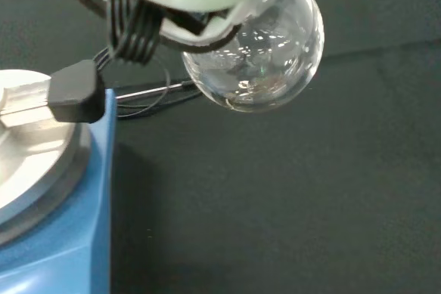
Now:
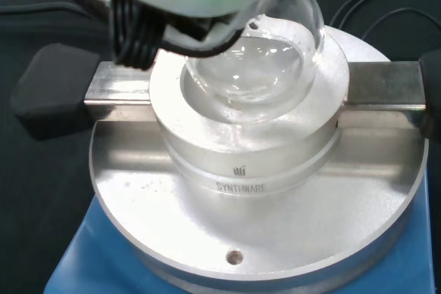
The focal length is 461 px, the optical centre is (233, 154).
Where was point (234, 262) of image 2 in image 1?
out of view
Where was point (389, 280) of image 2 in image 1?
[71, 217]
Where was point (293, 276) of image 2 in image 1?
out of view
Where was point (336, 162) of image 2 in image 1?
[14, 150]
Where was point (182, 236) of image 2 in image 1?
out of view
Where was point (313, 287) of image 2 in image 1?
[8, 231]
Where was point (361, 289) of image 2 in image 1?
[51, 227]
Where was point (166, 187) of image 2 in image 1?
out of view
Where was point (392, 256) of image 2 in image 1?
[75, 203]
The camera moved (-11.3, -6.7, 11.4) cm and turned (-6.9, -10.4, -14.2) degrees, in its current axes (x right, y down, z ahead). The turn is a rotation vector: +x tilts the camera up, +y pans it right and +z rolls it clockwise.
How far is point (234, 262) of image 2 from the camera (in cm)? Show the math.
In image 1: out of view, so can't triangulate
Estimated depth ≈ 16.6 cm
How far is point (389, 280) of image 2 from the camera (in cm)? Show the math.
In image 1: (71, 217)
Lens distortion: small
Without the rotation = (71, 217) rotated by (6.9, 10.4, 14.2) degrees = (157, 130)
Shift in x = 157 − 389 = -232 px
Pixels from centre = 157 − 233 = -76 px
Depth = (focal length × move right − pixels from centre × move ahead) ÷ shift = (461 × (-11.3) − (-76) × 11.4) ÷ (-232) = (-5209.3 − (-866.4)) ÷ (-232) = -4342.9 ÷ (-232) = 18.7 cm
